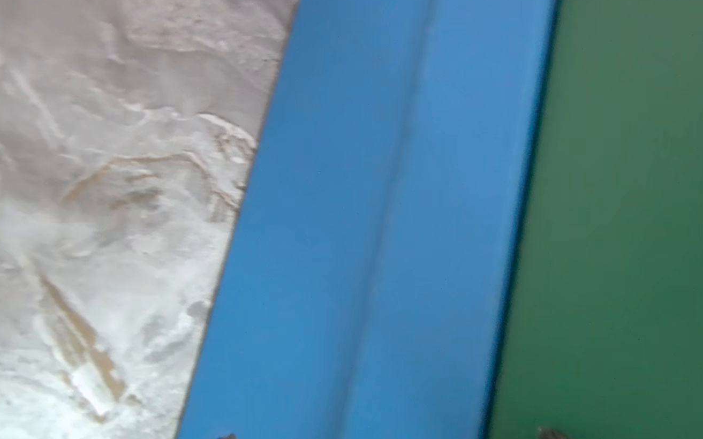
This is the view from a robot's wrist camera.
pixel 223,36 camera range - 16 centimeters.
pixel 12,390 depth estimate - 11 centimeters.
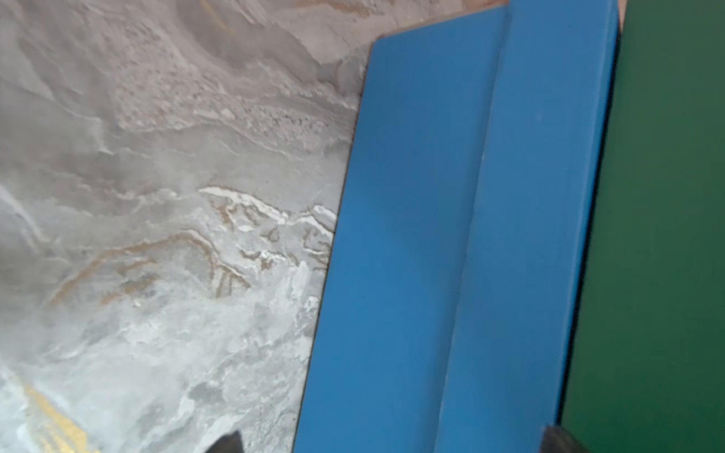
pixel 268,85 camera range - 16 centimeters.
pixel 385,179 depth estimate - 18 centimeters.
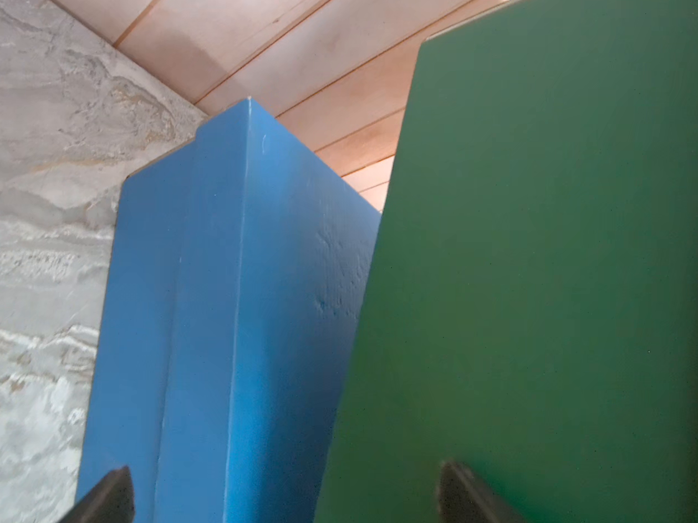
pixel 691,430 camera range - 8 centimeters.
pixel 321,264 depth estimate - 21 centimeters.
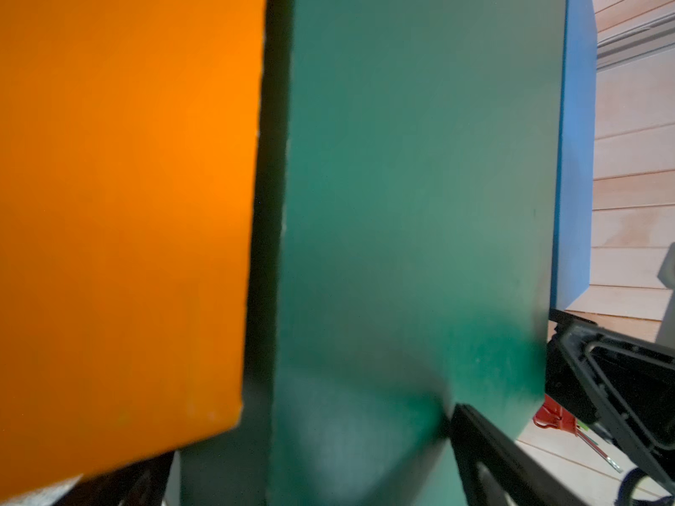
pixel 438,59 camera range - 8 centimeters.
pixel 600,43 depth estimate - 54 centimeters.
